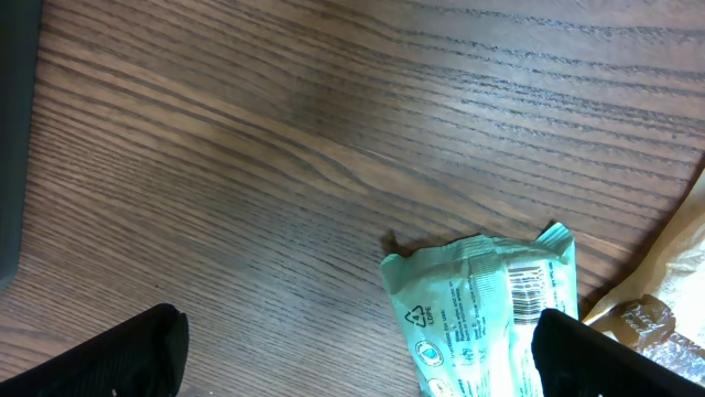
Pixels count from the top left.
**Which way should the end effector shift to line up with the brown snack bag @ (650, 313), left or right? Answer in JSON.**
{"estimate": "right"}

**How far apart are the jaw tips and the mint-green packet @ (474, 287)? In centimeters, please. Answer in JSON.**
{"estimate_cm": 7}

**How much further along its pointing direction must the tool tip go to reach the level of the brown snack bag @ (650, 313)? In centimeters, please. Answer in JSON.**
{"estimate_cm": 5}

